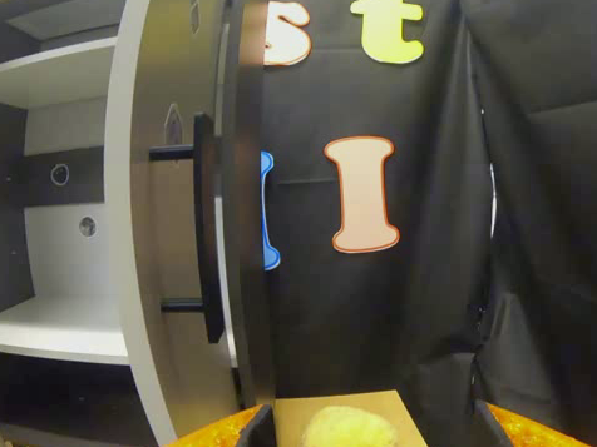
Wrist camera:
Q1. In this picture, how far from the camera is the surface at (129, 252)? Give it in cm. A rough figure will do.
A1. 19 centimeters

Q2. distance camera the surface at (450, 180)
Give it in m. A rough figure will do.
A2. 0.97 meters

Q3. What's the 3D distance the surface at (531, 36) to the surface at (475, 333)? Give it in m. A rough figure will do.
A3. 0.83 meters

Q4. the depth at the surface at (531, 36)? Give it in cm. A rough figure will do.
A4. 64 centimeters

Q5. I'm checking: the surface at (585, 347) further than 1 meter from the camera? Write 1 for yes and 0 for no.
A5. 0

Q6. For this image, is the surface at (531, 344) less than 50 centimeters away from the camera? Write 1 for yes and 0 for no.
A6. 0

